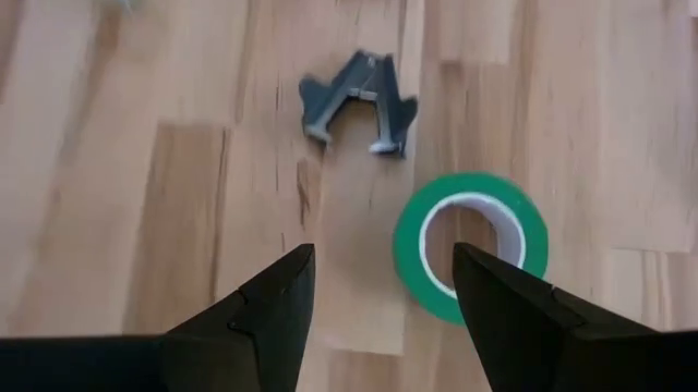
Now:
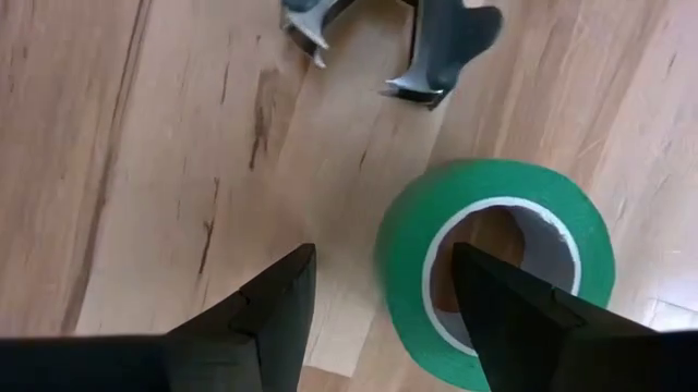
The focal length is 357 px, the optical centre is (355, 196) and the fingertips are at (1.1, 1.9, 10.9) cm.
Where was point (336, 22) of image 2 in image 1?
[333, 125]
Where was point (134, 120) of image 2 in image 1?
[227, 214]
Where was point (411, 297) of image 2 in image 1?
[417, 271]
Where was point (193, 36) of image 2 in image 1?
[254, 155]
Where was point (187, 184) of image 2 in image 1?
[264, 245]
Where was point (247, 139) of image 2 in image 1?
[296, 208]
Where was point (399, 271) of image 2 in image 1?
[407, 256]
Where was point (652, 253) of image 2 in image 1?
[587, 213]
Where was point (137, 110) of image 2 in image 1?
[229, 208]
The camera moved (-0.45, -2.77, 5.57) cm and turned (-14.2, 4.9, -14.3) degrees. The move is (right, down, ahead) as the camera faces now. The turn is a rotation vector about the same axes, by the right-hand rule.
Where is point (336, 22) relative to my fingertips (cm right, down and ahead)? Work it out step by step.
Match in image 1: (333, 125)
Lens distortion: small
Corrected for the turn = (333, 125) rotated by (14.2, -4.9, 14.3) degrees = (331, 18)
Parallax in x = 331 − 336 = -5 px, too small to triangulate
Estimated depth ≈ 10.6 cm
Right of the camera = (x − centre x) × depth ÷ focal length = (336 − 355) × 10.6 ÷ 357 = -0.6 cm
Down from the camera = (y − centre y) × depth ÷ focal length = (22 − 196) × 10.6 ÷ 357 = -5.2 cm
From the fingertips = (right, down, depth) − fingertips = (-0.6, -5.2, 10.6) − (1.1, 1.9, 10.9) = (-1.7, -7.1, -0.3) cm
Between the fingers? no
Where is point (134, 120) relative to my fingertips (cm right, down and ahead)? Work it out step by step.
Match in image 1: (227, 214)
Lens distortion: small
Corrected for the turn = (227, 214) rotated by (14.2, -4.9, 14.3) degrees = (198, 86)
Parallax in x = 198 − 134 = 64 px
Pixels from centre = 198 − 355 = -157 px
Depth = (focal length × move right − pixels from centre × move ahead) ÷ parallax = (357 × (-0.45) − (-157) × 5.57) ÷ 64 = (-160.65 − (-874.49)) ÷ 64 = 713.84 ÷ 64 = 11.2 cm
Right of the camera = (x − centre x) × depth ÷ focal length = (134 − 355) × 11.2 ÷ 357 = -6.9 cm
Down from the camera = (y − centre y) × depth ÷ focal length = (120 − 196) × 11.2 ÷ 357 = -2.4 cm
From the fingertips = (right, down, depth) − fingertips = (-6.9, -2.4, 11.2) − (1.1, 1.9, 10.9) = (-8.0, -4.3, 0.3) cm
Between the fingers? no
